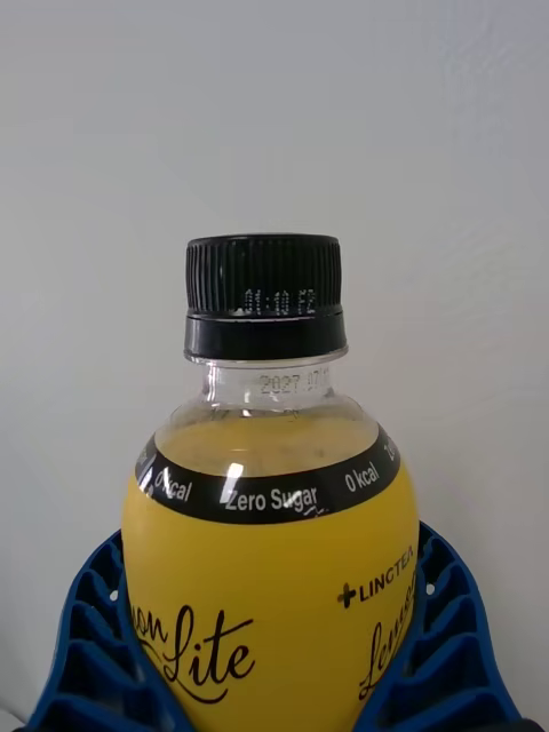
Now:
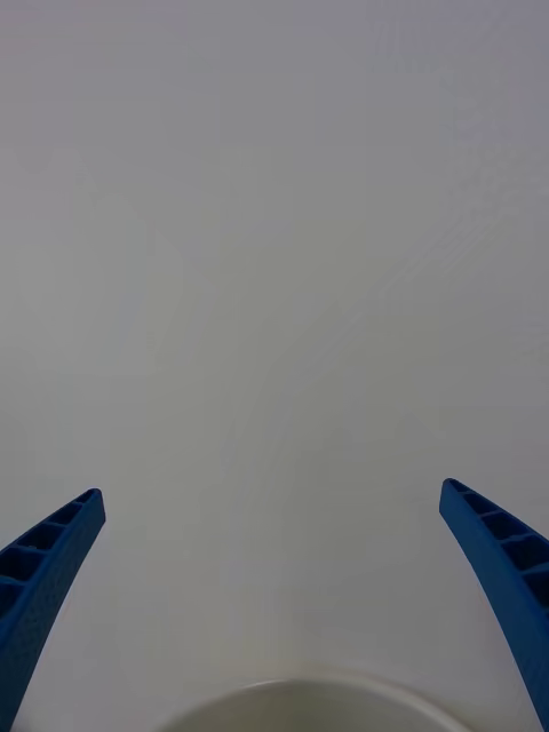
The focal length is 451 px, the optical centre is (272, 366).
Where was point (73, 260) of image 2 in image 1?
[63, 285]
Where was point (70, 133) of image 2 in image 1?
[49, 154]
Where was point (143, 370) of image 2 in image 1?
[142, 396]
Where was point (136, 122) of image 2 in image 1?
[115, 141]
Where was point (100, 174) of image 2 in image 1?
[82, 196]
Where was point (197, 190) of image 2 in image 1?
[183, 210]
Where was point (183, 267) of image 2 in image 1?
[174, 290]
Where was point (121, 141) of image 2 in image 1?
[102, 161]
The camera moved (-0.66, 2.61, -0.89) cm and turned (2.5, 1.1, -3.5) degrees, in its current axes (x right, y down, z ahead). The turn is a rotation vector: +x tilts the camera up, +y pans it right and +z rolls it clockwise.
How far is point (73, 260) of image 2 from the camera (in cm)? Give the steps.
Same point in image 1: (63, 285)
Lens distortion: small
With the camera's turn undone = (63, 285) rotated by (-2.5, -1.1, 3.5) degrees = (59, 292)
Parallax in y = 292 − 260 = 32 px
Pixels from centre = 292 − 366 = -74 px
Depth = (focal length × move down − pixels from centre × move ahead) / parallax = (451 × 2.61 − (-74) × (-0.89)) / 32 = (1177.11 − 65.86) / 32 = 1111.25 / 32 = 34.7 cm
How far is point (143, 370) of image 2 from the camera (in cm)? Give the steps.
Same point in image 1: (142, 396)
Lens distortion: small
With the camera's turn undone = (142, 396) rotated by (-2.5, -1.1, 3.5) degrees = (130, 408)
Parallax in y = 408 − 370 = 38 px
Pixels from centre = 408 − 366 = 42 px
Depth = (focal length × move down − pixels from centre × move ahead) / parallax = (451 × 2.61 − 42 × (-0.89)) / 38 = (1177.11 − (-37.38)) / 38 = 1214.49 / 38 = 32.0 cm
